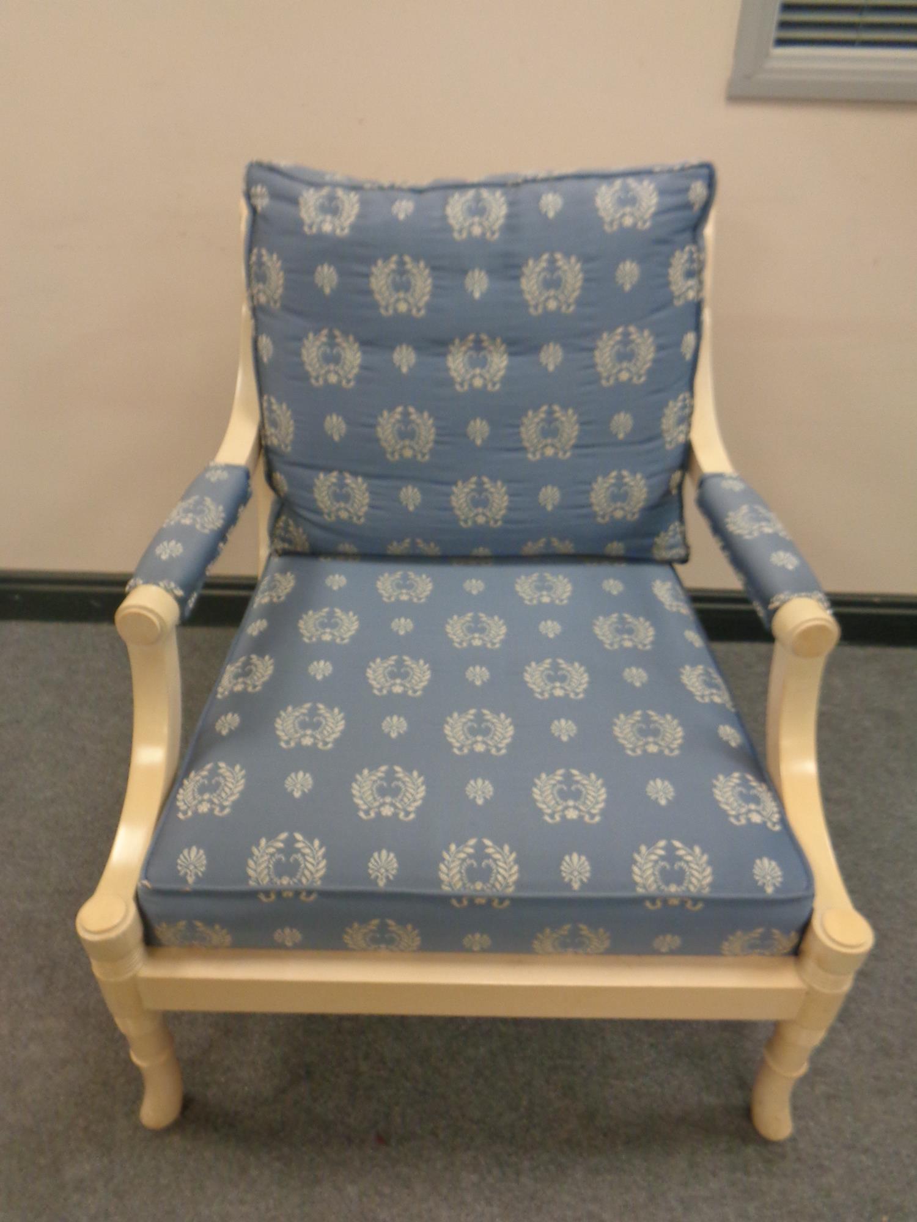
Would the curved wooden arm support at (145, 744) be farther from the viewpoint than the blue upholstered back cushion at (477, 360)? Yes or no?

no

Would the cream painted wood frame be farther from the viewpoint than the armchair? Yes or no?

no

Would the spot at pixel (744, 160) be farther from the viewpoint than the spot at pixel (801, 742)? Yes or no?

yes

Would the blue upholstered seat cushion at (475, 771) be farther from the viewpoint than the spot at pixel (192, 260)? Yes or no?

no

